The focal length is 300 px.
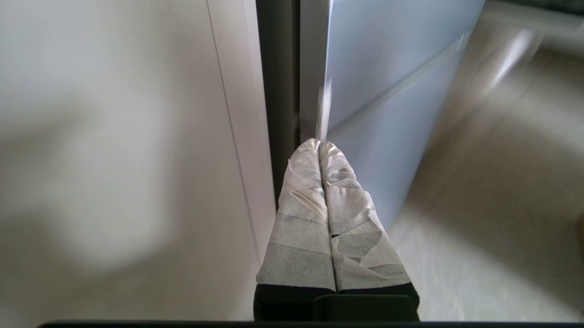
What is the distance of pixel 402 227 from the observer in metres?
1.270

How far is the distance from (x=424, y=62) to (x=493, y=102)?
1615mm

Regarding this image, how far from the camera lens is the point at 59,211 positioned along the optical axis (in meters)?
0.289

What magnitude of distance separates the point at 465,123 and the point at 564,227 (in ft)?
2.383

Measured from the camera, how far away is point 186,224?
0.439 meters

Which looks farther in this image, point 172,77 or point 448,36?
point 448,36

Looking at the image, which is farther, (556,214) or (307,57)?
(556,214)

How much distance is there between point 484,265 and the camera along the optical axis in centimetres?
114.2

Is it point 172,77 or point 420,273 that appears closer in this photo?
point 172,77

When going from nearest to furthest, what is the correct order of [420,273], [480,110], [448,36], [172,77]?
[172,77], [448,36], [420,273], [480,110]

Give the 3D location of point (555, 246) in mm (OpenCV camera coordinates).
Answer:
(1070, 316, 1191)

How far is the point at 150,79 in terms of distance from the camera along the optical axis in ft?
0.957

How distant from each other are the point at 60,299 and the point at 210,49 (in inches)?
13.05

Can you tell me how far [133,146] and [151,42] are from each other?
10.7 centimetres

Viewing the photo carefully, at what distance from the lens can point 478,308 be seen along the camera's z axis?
1037 mm

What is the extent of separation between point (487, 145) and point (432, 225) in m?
0.674

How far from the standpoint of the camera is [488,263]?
1.147m

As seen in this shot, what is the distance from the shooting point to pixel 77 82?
0.248 meters

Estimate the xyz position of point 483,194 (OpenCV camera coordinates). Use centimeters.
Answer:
(90.1, 12.1, 138.2)

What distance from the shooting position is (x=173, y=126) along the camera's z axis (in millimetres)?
339

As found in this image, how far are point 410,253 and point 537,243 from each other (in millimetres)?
532

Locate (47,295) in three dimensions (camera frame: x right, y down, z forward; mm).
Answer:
(-267, 140, 325)

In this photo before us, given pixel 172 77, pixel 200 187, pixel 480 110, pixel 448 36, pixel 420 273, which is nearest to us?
pixel 172 77
